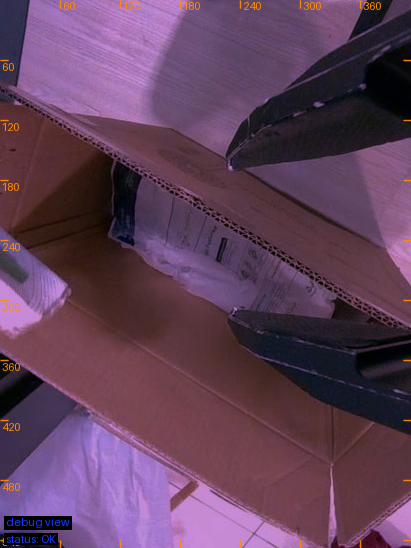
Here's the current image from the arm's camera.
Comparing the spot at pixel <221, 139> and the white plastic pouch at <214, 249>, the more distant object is the spot at pixel <221, 139>.
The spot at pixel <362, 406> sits 66 millimetres from the camera.
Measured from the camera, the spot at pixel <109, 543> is 554 millimetres away.
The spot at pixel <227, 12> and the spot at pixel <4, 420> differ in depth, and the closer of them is the spot at pixel <4, 420>.
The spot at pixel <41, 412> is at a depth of 447 millimetres.
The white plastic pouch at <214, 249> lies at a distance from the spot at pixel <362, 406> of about 471 millimetres.
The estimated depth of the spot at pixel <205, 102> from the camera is 635 millimetres.
